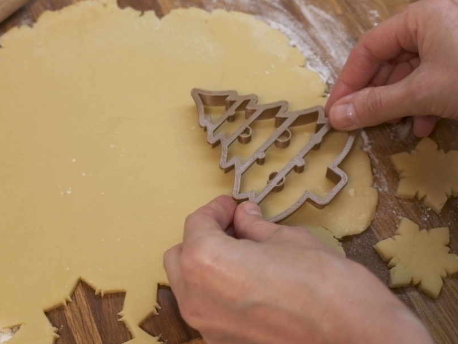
- Measure the snowflake shaped dough cutout at pixel (419, 257) to the metal cookie cutter at pixel (274, 139), straight line.
- Approximately 0.118 m.
- What's the spatial distance between pixel (215, 268) and pixel (140, 286)?
- Approximately 0.099 m.
- Is pixel (215, 268) or the snowflake shaped dough cutout at pixel (419, 257) the nearer one?
- Pixel (215, 268).
- Say whether the metal cookie cutter at pixel (274, 139) is located less than 0.84 m from the camera that shot this. Yes or no?
- Yes.
